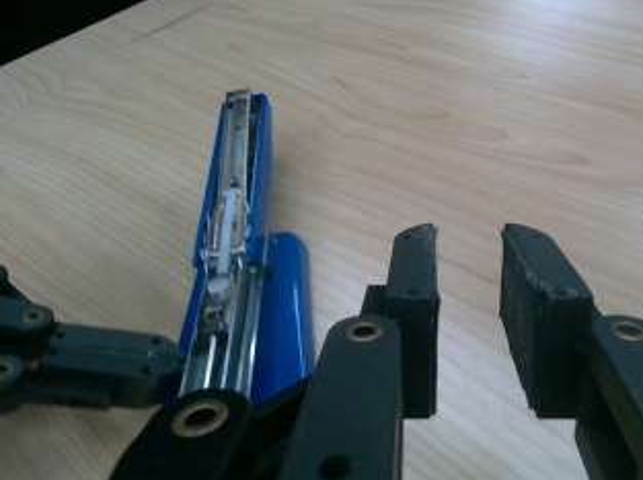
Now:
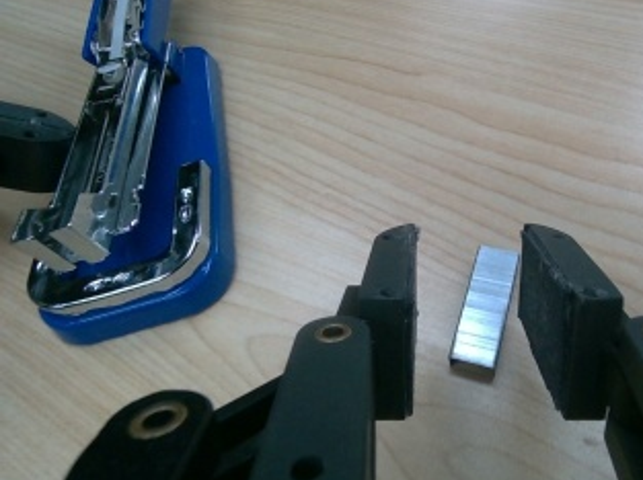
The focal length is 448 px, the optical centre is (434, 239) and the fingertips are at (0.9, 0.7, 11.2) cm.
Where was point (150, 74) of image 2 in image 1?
[250, 275]
